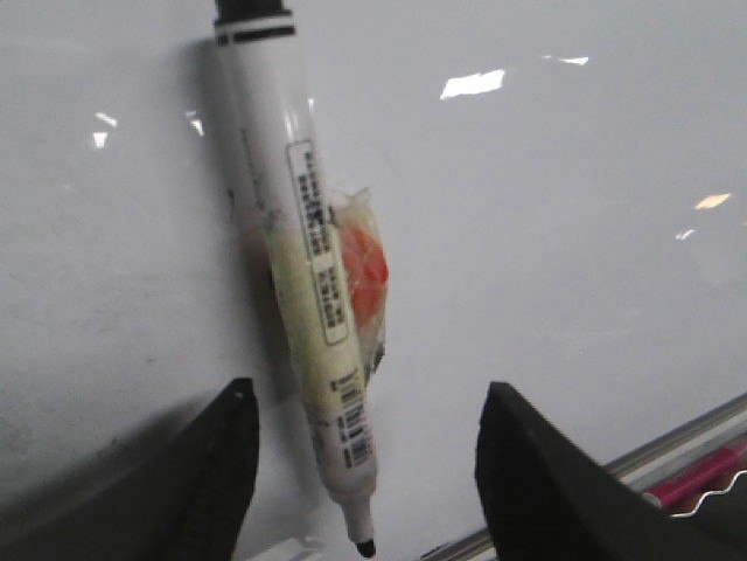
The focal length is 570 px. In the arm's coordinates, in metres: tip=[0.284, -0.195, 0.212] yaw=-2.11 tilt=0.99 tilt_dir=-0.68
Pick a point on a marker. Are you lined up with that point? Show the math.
Marker: pixel (255, 29)
Going straight down, the gripper lands at: (349, 451)
Offset right in the image: about -0.034 m
Offset up in the image: about 0.053 m
Image right, in the arm's axes = (cos(yaw), sin(yaw)) = (cos(-2.11), sin(-2.11)) = (-0.513, -0.858)
Image up, in the arm's axes = (-sin(yaw), cos(yaw)) = (0.858, -0.513)
Move = offset right * image right + offset up * image up = -0.034 * (-0.513, -0.858) + 0.053 * (0.858, -0.513) = (0.063, 0.002) m
New position = tip + move = (0.284, -0.195) + (0.063, 0.002) = (0.347, -0.193) m
Length of the move = sqrt(0.063^2 + 0.002^2) = 0.063 m
Lined up (within 0.02 m)? 0.063 >= 0.02, so no
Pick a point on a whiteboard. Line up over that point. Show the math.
Whiteboard: pixel (545, 151)
Going straight down, the gripper lands at: (349, 451)
Offset right in the image: about 0.051 m
Offset up in the image: about 0.085 m
Image right, in the arm's axes = (cos(yaw), sin(yaw)) = (cos(-2.11), sin(-2.11)) = (-0.513, -0.858)
Image up, in the arm's axes = (-sin(yaw), cos(yaw)) = (0.858, -0.513)
Move = offset right * image right + offset up * image up = 0.051 * (-0.513, -0.858) + 0.085 * (0.858, -0.513) = (0.047, -0.087) m
New position = tip + move = (0.284, -0.195) + (0.047, -0.087) = (0.331, -0.282) m
Length of the move = sqrt(0.047^2 + (-0.087)^2) = 0.099 m
Lined up already (within 0.02 m)? 0.099 >= 0.02, so no
